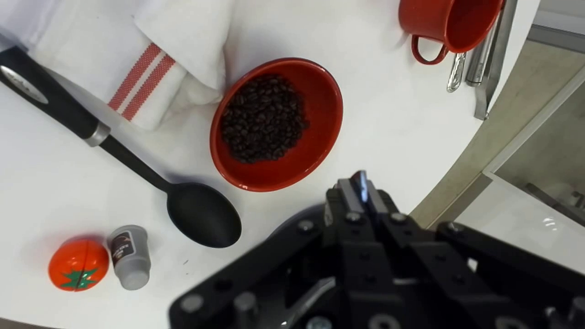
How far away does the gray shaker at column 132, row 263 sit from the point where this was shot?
38.4 cm.
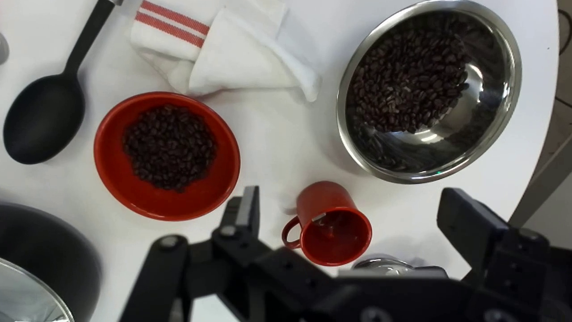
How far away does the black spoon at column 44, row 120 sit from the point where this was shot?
37.2 cm.
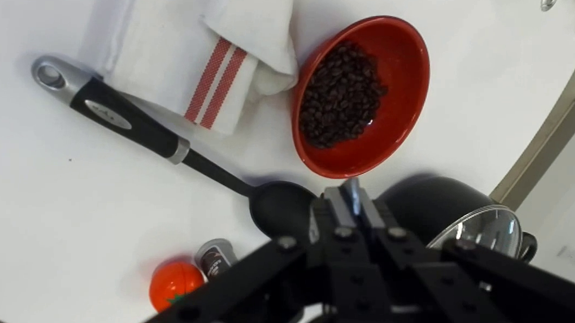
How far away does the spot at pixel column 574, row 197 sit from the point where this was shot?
217.9 cm.
